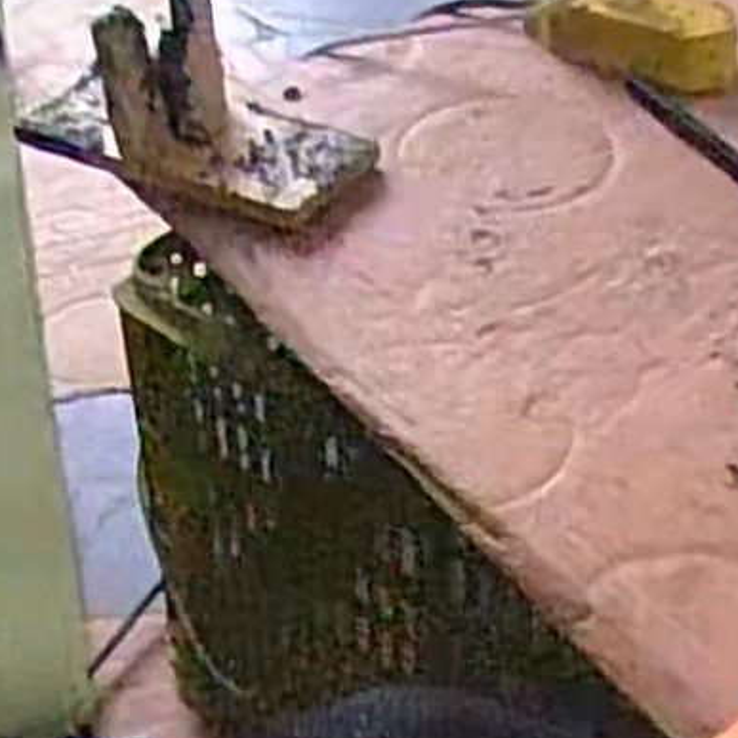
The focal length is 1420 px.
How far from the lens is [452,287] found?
705 millimetres

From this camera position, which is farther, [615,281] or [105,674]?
[105,674]

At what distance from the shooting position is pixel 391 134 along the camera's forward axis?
31.73 inches

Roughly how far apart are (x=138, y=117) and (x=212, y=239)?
0.08 metres

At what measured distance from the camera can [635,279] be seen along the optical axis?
69.2 cm

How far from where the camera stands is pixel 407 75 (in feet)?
2.84

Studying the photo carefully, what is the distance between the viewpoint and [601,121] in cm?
79.7

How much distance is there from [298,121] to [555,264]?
0.612ft

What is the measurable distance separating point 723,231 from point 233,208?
0.25m

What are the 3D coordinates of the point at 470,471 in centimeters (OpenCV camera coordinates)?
(4.2, 4.3, 58.8)

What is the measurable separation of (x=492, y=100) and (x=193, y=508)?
29.2 centimetres

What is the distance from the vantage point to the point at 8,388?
1.30 meters

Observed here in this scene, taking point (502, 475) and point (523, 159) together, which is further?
point (523, 159)

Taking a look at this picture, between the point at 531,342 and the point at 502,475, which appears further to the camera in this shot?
the point at 531,342

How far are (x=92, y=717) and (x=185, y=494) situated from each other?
199 mm

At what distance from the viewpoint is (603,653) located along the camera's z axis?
0.52 meters

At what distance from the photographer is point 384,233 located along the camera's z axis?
734 millimetres

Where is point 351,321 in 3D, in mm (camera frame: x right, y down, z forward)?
(-8, -22, 680)

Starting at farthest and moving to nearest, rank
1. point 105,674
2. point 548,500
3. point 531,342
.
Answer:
1. point 105,674
2. point 531,342
3. point 548,500

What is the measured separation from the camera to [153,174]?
0.78m

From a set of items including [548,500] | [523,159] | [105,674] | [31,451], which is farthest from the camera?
[31,451]

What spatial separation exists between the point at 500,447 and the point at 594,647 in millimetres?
109

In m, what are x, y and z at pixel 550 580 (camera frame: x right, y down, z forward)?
(0.070, 0.082, 0.543)
